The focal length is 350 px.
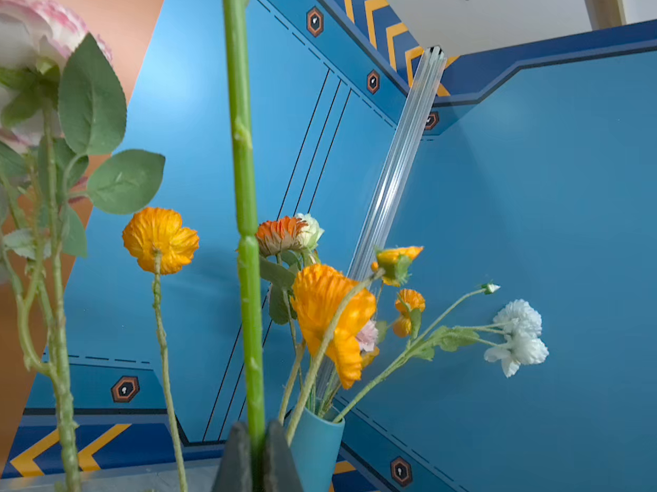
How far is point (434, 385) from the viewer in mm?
734

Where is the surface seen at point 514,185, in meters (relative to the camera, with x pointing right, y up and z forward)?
(0.332, 0.106, 0.738)

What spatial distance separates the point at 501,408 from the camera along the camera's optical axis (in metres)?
0.663

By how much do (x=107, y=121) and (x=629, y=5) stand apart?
2.574 metres

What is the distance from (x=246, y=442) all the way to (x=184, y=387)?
615mm

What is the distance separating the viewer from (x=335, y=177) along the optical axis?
78.0 centimetres

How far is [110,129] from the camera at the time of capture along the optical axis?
0.522 ft

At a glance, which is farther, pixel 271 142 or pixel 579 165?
pixel 579 165

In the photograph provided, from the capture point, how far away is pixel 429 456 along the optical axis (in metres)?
0.707

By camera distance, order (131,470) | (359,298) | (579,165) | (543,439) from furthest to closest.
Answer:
(579,165) → (543,439) → (131,470) → (359,298)

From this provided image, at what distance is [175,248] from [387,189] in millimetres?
655

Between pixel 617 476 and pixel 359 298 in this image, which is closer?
pixel 359 298

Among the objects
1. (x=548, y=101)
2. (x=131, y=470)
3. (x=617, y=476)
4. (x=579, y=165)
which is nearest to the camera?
(x=131, y=470)

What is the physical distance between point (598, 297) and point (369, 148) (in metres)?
0.465

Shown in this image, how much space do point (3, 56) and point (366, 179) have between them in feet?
2.458

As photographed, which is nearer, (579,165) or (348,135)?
(579,165)

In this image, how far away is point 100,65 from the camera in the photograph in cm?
15.0

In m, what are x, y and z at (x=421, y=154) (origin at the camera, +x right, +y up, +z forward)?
(0.203, 0.198, 0.874)

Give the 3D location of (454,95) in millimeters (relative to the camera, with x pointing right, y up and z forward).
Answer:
(269, 316, 860)

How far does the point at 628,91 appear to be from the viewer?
67.3 cm

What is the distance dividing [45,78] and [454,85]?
86.5 cm

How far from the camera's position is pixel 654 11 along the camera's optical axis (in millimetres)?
1997

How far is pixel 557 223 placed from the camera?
2.245 feet
